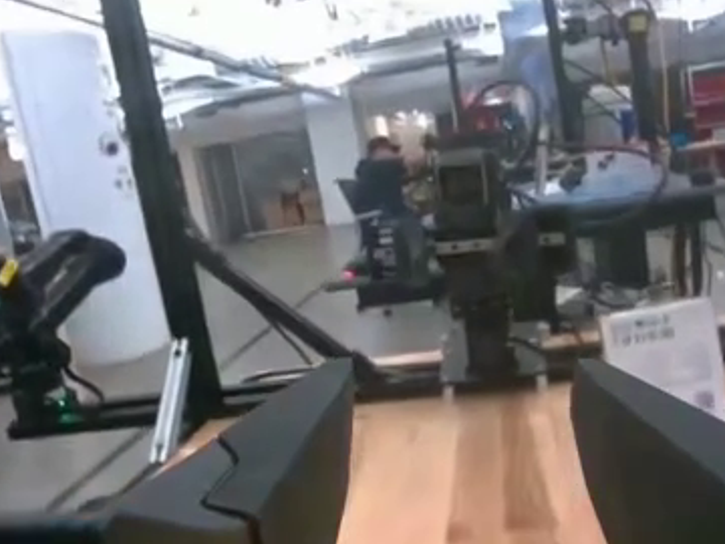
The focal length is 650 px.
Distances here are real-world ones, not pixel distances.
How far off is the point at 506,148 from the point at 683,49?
13.270 feet

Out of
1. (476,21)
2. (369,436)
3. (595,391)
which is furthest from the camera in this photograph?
(476,21)

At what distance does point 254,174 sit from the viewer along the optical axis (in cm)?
421.1

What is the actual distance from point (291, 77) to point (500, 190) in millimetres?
3685

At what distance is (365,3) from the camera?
3.886 metres

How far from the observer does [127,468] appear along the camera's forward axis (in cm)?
72.8

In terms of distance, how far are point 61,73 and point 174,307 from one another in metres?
3.634

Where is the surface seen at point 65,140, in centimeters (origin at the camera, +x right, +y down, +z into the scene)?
(-172.9, -77.3, 391.6)

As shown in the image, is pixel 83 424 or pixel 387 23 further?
pixel 387 23

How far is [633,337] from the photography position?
478 millimetres

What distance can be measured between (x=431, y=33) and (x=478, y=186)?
355.0 cm

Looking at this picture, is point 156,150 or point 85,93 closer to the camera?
point 156,150

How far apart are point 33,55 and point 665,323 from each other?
13.690 ft

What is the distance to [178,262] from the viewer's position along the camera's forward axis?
79.4 cm

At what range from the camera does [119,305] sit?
13.374ft

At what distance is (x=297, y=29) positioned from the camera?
157.08 inches

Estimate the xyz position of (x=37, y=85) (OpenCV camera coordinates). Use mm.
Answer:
(-1863, -1073, 3853)

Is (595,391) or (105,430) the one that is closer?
(595,391)

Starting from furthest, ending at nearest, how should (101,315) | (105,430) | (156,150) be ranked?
1. (101,315)
2. (105,430)
3. (156,150)

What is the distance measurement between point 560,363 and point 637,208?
1.718 ft

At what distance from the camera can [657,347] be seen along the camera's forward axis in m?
0.476

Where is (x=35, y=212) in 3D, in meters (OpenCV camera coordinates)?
(-1.914, -0.350, 3.946)

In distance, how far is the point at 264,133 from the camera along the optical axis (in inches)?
163.55
